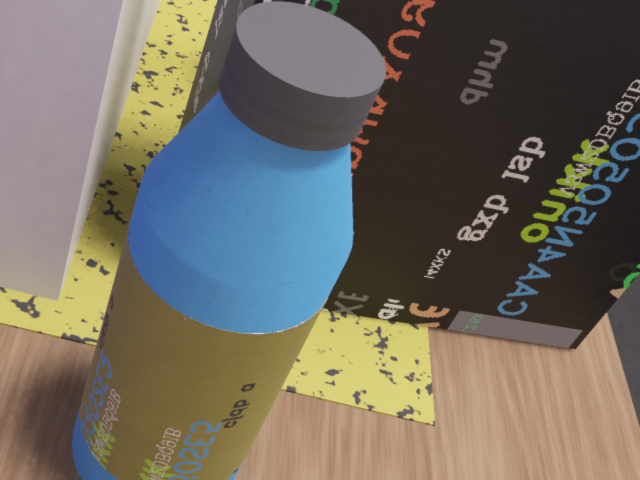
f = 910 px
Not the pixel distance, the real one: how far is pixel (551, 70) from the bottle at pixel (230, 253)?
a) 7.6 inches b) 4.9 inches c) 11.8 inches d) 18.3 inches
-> b) 4.9 inches
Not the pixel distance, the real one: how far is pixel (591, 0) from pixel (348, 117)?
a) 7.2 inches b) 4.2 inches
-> b) 4.2 inches
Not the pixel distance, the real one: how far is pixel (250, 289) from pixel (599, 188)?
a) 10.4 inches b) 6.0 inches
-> b) 6.0 inches
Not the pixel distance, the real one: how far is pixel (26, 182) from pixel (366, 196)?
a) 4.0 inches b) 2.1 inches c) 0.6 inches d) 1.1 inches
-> a) 4.0 inches
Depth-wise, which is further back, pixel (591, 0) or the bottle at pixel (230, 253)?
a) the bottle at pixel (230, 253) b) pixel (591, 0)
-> b) pixel (591, 0)
